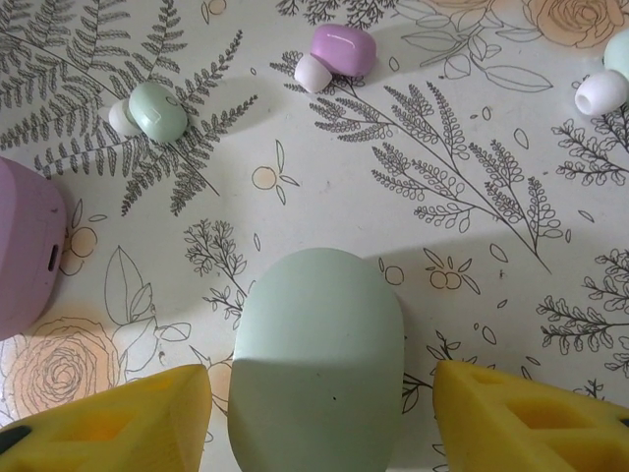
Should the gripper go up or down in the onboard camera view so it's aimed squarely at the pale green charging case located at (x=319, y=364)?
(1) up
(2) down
(1) up
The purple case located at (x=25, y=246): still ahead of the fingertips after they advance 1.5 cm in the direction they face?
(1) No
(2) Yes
(2) Yes
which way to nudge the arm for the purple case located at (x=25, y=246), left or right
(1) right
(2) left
(2) left
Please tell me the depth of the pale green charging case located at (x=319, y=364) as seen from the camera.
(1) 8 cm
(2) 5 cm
(1) 8 cm
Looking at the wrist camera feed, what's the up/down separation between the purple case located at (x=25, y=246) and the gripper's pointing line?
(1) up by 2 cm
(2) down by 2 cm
(1) up by 2 cm
